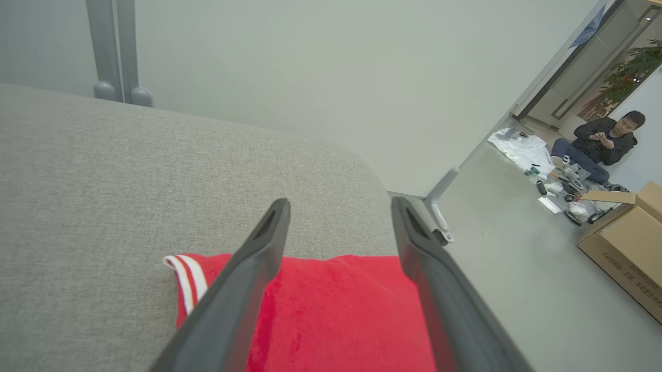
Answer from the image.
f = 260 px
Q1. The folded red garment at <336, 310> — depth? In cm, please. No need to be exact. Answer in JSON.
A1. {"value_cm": 19}

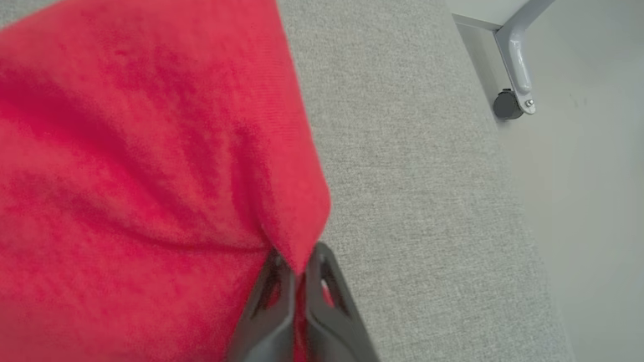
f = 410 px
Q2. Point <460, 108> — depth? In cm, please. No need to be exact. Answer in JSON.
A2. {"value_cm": 30}

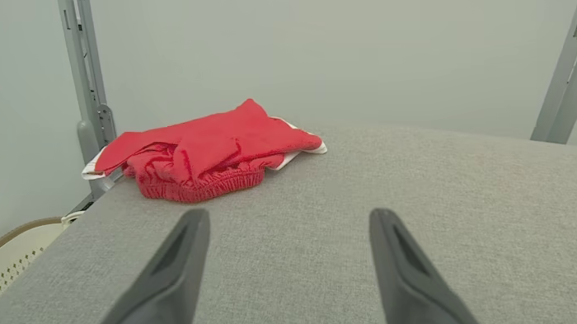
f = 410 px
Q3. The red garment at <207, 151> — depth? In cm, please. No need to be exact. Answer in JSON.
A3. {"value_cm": 38}

